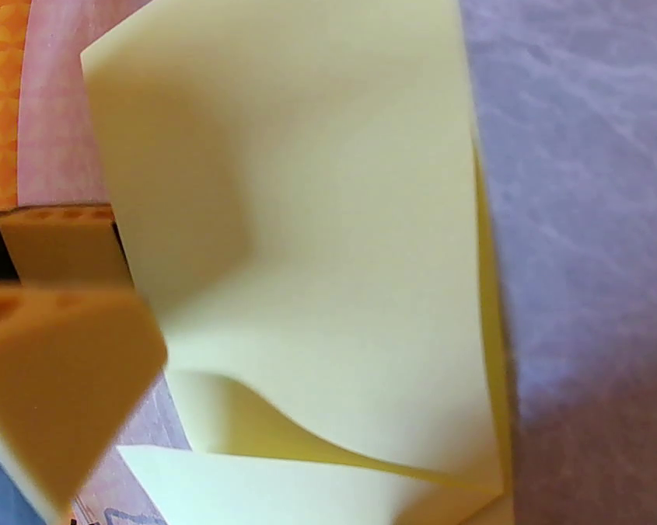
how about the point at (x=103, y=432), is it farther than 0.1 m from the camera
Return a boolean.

false

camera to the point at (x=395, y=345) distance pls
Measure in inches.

That's 3.2 in.

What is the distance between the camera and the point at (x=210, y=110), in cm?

It's 10.6 cm away.

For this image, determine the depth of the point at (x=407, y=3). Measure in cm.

Looks like 7.3 cm.

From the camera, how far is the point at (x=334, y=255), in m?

0.088 m.

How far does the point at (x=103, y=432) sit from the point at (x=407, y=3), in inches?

About 3.3 in, straight-line.

